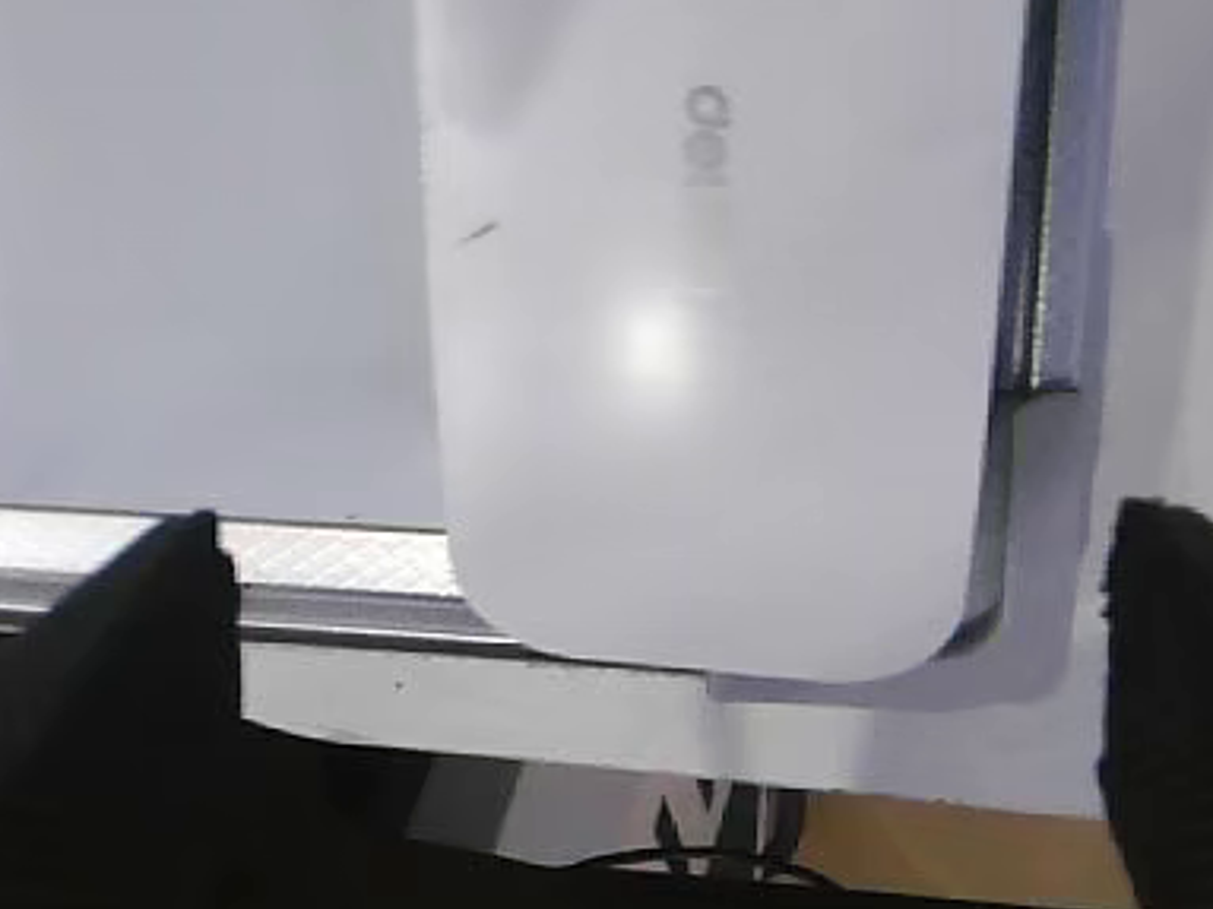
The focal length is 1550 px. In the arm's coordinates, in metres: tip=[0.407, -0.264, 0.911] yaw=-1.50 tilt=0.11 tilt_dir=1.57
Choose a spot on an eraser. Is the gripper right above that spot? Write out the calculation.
Eraser: at (723, 118)
Where the gripper would land: (703, 335)
Error right in the picture ~ 0.002 m
Error up in the picture ~ 0.024 m
Picture right, in the arm's axes = (cos(yaw), sin(yaw)) = (cos(-1.50), sin(-1.50)) = (0.071, -0.997)
Picture up, in the arm's axes = (-sin(yaw), cos(yaw)) = (0.997, 0.071)
Move = error right * picture right + error up * picture up = 0.002 * (0.071, -0.997) + 0.024 * (0.997, 0.071) = (0.024, 0.000) m
Target = tip + move = (0.407, -0.264) + (0.024, 0.000) = (0.431, -0.264) m
Distance to move = sqrt(0.024**2 + 0.000**2) = 0.024 m
Lined up (within 0.02 m)? 0.024 >= 0.02, so no
